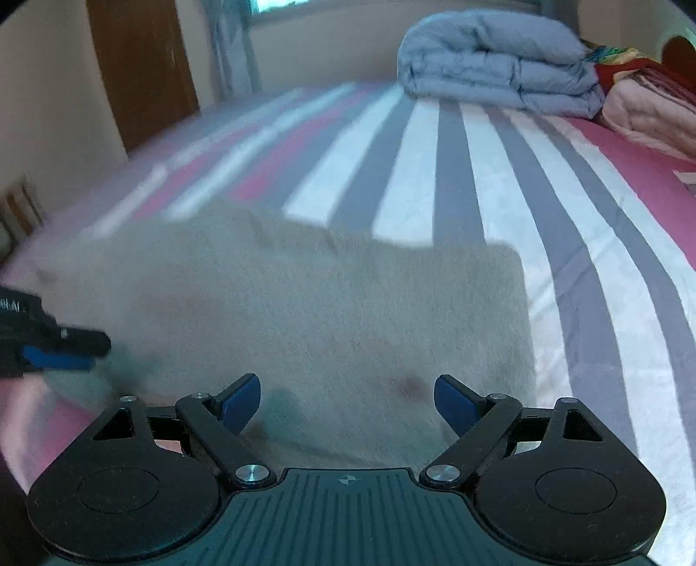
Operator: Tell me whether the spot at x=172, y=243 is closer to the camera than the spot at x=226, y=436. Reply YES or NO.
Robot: NO.
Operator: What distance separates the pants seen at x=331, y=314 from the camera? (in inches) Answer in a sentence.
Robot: The depth at the pants seen at x=331, y=314 is 9.1 in.
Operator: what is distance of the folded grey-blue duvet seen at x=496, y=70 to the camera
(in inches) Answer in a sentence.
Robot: Seen from the camera, the folded grey-blue duvet seen at x=496, y=70 lies at a depth of 22.7 in.
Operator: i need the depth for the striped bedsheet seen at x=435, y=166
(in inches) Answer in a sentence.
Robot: From the viewpoint of this photo, the striped bedsheet seen at x=435, y=166 is 15.0 in away.
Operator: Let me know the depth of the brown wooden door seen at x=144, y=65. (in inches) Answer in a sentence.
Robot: The z-distance from the camera to the brown wooden door seen at x=144, y=65 is 56.4 in.
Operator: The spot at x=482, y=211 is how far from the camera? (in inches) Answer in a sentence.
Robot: The spot at x=482, y=211 lies at roughly 11.8 in from the camera.
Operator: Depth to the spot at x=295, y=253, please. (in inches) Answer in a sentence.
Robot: Judging by eye, the spot at x=295, y=253 is 11.3 in from the camera.
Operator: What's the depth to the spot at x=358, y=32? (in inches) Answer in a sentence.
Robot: The image puts the spot at x=358, y=32 at a depth of 48.0 in.
